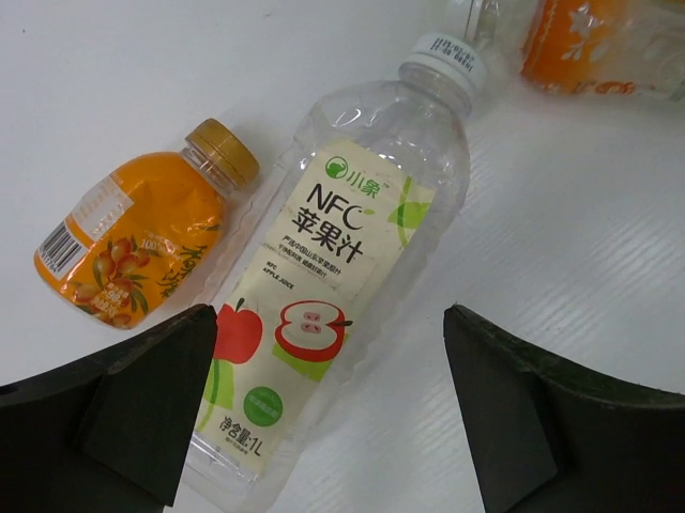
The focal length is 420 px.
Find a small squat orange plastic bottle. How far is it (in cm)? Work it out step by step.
Location: (140, 241)
Edge pixels: (74, 305), (230, 131)
Span in pixels = √((230 - 74)² + (305 - 131)²) = 234 px
Physical span ≈ 11.4 cm
Distance from the camera = focal length × physical span / span in pixels = 420 × 11.4 / 234 = 20.5 cm
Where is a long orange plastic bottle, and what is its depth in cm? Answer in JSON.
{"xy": [599, 48], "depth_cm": 18.1}
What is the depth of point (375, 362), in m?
0.245
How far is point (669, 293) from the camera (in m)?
0.223
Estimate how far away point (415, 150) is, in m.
0.169
